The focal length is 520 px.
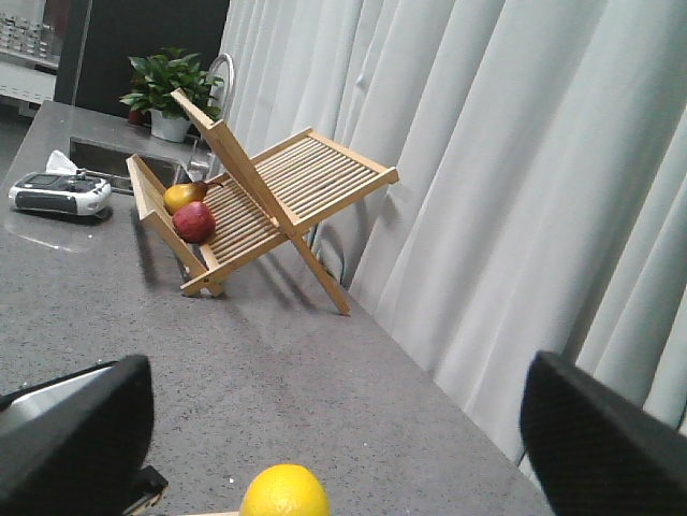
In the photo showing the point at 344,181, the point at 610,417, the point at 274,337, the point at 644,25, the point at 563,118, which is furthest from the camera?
the point at 344,181

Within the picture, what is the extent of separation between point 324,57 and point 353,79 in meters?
0.175

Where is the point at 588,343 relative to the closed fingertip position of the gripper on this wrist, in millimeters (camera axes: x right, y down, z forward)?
(265, 75, 464)

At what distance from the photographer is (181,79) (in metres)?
2.095

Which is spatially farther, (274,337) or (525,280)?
(274,337)

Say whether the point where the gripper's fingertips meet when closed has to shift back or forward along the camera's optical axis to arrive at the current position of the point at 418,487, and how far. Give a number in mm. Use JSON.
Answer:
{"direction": "forward", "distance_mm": 438}

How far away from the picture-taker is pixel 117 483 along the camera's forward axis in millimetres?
86

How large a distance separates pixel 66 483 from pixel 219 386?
572mm

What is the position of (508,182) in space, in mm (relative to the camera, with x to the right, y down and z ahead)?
(235, -93, 768)

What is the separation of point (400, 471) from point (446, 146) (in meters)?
0.520

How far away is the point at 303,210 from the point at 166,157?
107.5 centimetres

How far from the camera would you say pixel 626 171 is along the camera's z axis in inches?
23.75

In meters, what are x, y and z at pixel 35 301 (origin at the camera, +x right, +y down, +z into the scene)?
(-0.396, 0.070, 0.675)

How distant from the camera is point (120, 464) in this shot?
3.43 inches

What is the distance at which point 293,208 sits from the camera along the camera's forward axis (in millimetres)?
924

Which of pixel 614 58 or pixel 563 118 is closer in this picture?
pixel 614 58

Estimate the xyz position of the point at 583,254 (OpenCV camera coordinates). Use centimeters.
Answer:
(27.9, 0.9, 62.4)

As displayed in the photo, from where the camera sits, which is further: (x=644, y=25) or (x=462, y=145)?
(x=462, y=145)

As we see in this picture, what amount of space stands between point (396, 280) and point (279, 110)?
0.848 metres

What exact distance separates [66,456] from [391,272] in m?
0.874

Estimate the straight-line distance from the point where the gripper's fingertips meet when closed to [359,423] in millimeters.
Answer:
546

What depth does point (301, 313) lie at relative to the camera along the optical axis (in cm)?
88.9

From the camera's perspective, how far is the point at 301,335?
809 millimetres

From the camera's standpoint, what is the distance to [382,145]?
3.333 feet

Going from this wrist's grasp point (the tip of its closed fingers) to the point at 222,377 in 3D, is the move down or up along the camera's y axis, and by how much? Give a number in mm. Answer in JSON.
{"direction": "down", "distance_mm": 127}

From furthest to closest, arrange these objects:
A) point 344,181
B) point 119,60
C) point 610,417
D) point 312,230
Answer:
point 119,60
point 312,230
point 344,181
point 610,417

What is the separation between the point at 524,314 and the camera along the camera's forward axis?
671 mm
